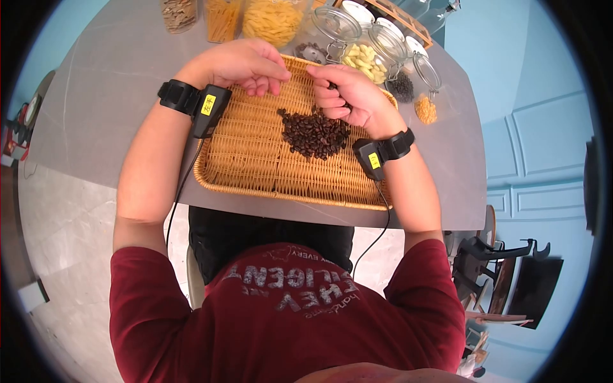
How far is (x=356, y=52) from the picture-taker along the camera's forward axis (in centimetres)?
34.7

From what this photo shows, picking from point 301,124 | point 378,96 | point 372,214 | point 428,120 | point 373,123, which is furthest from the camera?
point 428,120

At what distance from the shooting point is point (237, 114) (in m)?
0.302

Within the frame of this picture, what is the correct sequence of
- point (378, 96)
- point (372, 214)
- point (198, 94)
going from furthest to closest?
1. point (372, 214)
2. point (378, 96)
3. point (198, 94)

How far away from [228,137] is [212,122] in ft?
0.258

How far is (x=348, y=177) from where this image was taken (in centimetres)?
35.9

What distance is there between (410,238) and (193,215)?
523 millimetres

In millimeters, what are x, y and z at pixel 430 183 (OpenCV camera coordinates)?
(219, -4, 274)

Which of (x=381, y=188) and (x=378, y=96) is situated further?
(x=381, y=188)

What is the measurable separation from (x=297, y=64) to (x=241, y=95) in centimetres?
11.7

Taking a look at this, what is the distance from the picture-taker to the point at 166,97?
6.96 inches

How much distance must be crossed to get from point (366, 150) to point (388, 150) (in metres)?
0.041

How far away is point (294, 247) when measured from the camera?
406 mm

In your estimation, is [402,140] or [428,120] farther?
[428,120]

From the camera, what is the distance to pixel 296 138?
0.322m

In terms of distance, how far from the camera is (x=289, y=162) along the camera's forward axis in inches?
12.79

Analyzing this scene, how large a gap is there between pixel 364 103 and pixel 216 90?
0.639 feet

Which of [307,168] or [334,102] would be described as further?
[307,168]

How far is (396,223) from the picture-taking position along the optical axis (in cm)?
39.2

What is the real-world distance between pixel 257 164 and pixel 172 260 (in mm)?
990

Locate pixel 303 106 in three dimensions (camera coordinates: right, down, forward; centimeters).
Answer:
(0.8, -14.8, 34.0)

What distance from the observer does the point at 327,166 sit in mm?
346

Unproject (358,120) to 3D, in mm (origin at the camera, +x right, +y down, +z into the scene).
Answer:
(89, -99, 273)
